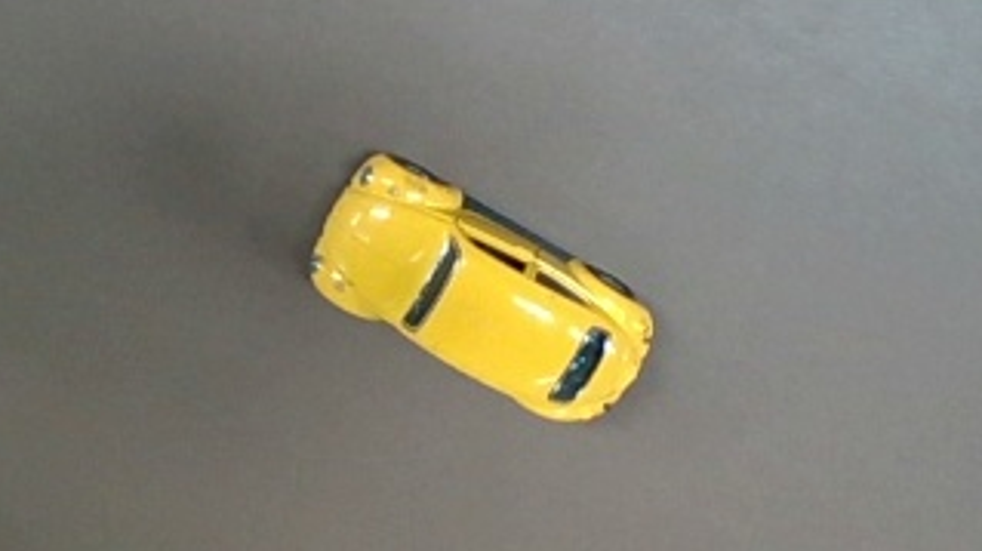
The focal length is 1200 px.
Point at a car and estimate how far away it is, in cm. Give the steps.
Position in the image: (417, 257)
Edges: (330, 210), (636, 376)
Size in pixels = sqrt((636 - 330)^2 + (376 - 210)^2) = 348 px
Real size ≈ 10.1 cm
Distance from the camera = focal length * real size / size in pixels = 1200 * 10.1 / 348 = 34.8 cm
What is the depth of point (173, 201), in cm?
37.1
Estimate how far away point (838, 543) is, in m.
0.394
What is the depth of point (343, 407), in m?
0.385
